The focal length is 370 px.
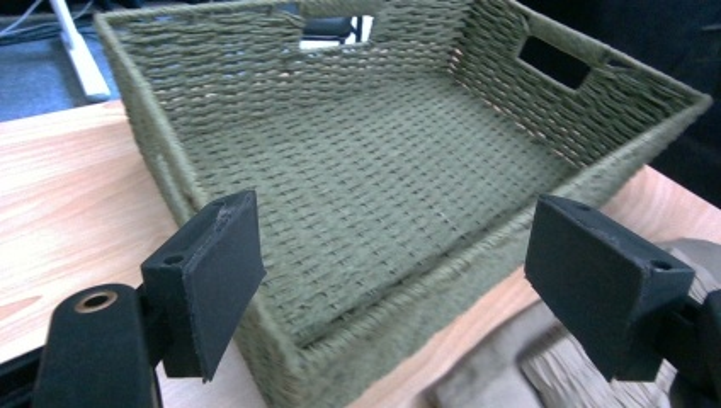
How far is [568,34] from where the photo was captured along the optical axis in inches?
13.82

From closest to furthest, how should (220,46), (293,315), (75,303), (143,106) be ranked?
(75,303)
(143,106)
(293,315)
(220,46)

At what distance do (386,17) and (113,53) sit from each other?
24.6cm

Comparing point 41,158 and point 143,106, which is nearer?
point 143,106

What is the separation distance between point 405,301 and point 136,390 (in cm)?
9.5

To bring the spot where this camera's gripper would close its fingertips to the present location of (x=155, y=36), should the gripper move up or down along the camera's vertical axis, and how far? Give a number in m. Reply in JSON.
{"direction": "up", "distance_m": 0.123}

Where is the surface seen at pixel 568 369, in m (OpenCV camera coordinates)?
(0.114, 0.090, 0.198)

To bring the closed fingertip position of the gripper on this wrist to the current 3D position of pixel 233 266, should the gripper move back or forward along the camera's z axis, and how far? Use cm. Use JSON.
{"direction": "back", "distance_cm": 3.0}

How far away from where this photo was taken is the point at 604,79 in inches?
13.43

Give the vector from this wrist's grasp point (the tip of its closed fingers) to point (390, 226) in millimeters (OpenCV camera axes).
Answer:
(15, 12, 187)

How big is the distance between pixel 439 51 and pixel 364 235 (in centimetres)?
28.2

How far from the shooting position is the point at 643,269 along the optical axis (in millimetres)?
65

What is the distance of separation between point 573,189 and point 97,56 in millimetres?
1813

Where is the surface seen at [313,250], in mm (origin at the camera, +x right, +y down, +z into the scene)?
(-33, 35, 271)

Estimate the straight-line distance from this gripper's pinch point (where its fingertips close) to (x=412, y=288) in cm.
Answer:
3.2

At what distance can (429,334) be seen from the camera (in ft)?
0.720

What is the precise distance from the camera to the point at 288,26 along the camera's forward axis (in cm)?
31.0

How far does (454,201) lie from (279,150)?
0.167 m

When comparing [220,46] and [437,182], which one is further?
[437,182]

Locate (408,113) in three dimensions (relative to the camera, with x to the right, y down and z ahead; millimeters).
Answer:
(57, -102, 418)

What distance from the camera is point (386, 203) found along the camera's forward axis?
318 millimetres

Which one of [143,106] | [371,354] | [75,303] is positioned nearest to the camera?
[75,303]

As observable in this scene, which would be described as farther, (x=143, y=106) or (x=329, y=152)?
(x=329, y=152)

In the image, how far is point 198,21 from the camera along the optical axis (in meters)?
0.265

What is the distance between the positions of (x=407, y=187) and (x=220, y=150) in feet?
0.561

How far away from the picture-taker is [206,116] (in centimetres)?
32.3

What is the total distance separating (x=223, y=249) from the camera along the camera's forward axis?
0.077 meters
